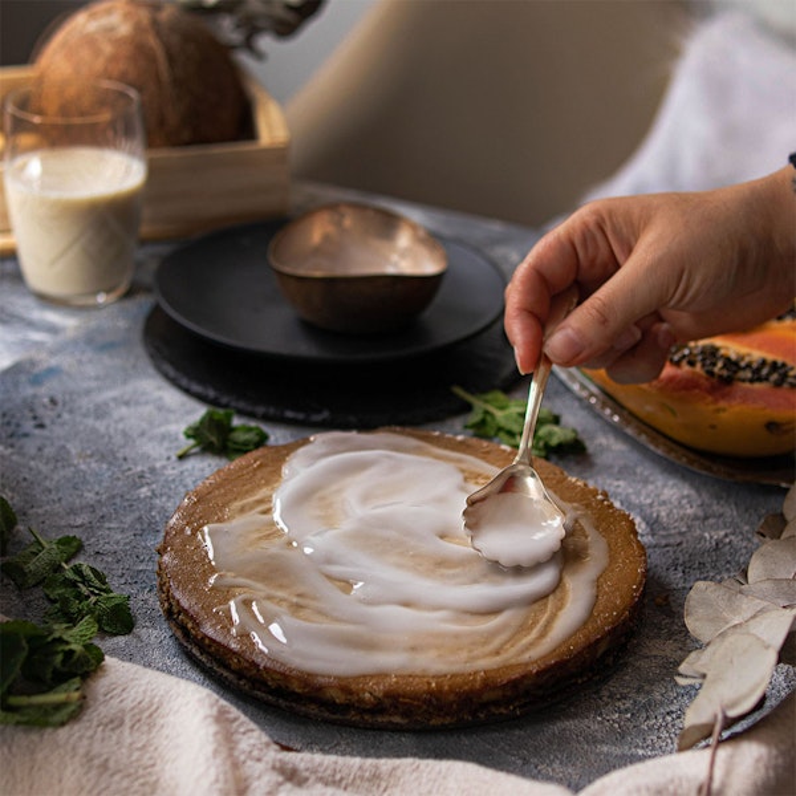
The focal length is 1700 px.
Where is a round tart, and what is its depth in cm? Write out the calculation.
Position in the image: (389, 584)
Endpoints: (162, 560), (636, 608)
Apparent size = sqrt((636 - 162)^2 + (608 - 560)^2) = 476 px
Physical size ≈ 22.0 cm
Distance = focal length * physical size / apparent size = 1700 * 22.0 / 476 = 78.6 cm
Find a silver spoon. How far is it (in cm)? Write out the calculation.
Position in the image: (519, 496)
Endpoints: (506, 565), (567, 295)
Apparent size = sqrt((567 - 506)^2 + (565 - 295)^2) = 277 px
Physical size ≈ 13.5 cm
Distance = focal length * physical size / apparent size = 1700 * 13.5 / 277 = 82.9 cm
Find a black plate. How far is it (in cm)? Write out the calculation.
Position in the image: (271, 327)
Endpoints: (154, 287), (499, 316)
Apparent size = sqrt((499 - 154)^2 + (316 - 287)^2) = 346 px
Physical size ≈ 21.6 cm
Distance = focal length * physical size / apparent size = 1700 * 21.6 / 346 = 106.1 cm
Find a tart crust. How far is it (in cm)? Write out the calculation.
Position in the image: (393, 687)
Endpoints: (162, 600), (632, 628)
Apparent size = sqrt((632 - 162)^2 + (628 - 600)^2) = 471 px
Physical size ≈ 21.2 cm
Distance = focal length * physical size / apparent size = 1700 * 21.2 / 471 = 76.5 cm
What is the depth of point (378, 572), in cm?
79.1
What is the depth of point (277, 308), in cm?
105.9
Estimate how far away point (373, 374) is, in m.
1.008
